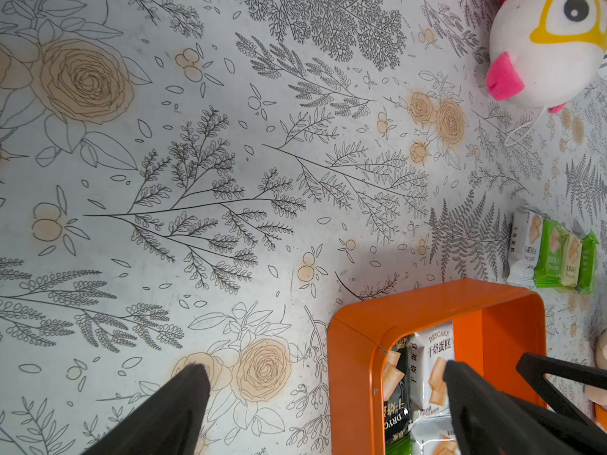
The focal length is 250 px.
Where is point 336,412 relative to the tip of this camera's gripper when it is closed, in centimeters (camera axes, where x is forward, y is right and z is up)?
(8.7, 1.7, -7.3)

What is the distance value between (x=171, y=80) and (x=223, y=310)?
130 mm

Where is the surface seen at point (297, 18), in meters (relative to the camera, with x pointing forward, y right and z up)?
(0.183, -0.004, 0.138)

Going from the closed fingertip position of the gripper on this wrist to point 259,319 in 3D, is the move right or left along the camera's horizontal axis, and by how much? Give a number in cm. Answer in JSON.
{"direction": "left", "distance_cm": 3.5}

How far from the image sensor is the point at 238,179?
16.7 cm

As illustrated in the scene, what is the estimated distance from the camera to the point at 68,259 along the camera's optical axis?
0.135 meters

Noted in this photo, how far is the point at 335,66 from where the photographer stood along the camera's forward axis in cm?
19.5

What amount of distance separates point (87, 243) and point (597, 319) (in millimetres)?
654

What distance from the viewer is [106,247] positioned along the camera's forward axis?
5.55 inches

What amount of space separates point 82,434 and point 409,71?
1.049 feet

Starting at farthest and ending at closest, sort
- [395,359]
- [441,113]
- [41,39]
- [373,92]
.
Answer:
[441,113] > [373,92] > [395,359] > [41,39]

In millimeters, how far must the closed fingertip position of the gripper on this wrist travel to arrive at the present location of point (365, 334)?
67

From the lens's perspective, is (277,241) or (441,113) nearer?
(277,241)

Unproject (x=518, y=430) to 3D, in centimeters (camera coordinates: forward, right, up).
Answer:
(5.8, 5.2, -4.6)

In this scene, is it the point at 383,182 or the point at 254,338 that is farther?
the point at 383,182

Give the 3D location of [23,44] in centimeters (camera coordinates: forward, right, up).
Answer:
(13.0, -13.0, 8.0)

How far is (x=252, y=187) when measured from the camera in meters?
0.170

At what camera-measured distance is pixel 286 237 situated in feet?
0.588

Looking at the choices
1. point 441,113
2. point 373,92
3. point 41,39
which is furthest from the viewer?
point 441,113

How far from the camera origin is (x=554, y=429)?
0.368 feet

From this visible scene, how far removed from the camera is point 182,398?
0.273 feet

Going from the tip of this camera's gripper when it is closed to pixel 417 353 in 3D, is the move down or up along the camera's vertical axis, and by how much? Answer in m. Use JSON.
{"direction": "down", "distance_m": 0.035}

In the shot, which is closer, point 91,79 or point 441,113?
point 91,79

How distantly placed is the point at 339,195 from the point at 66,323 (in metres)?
0.171

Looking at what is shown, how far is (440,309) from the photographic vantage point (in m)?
0.172

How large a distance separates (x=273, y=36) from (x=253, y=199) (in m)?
0.105

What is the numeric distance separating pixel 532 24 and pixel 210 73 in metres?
0.274
